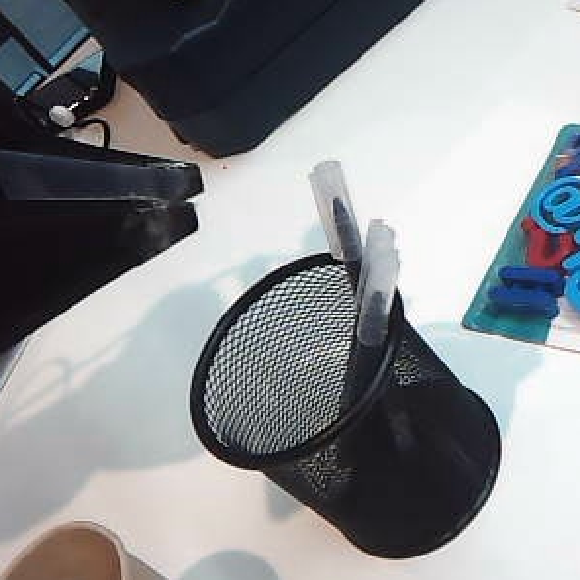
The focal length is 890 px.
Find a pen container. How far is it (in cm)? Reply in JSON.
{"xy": [377, 439], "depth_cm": 30.8}
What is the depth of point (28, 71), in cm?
274.4
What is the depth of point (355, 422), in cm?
29.1
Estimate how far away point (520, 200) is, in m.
0.456
